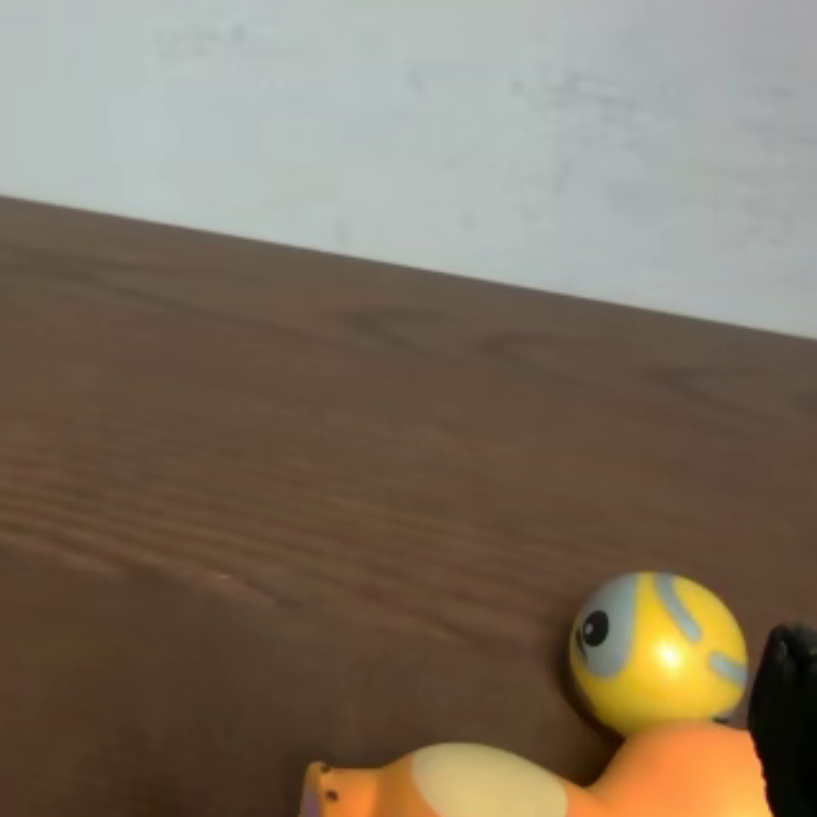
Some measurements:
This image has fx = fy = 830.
[request] Test item: indicate whether the ball is located left or right of the gripper.
[reply] right
[request] Work out how far left or right the orange toy is from the claw. Measure in cm. Use signs: + is right.
[reply] 8.8
[request] Up or down in my own frame, to aim at the orange toy?
[reply] down
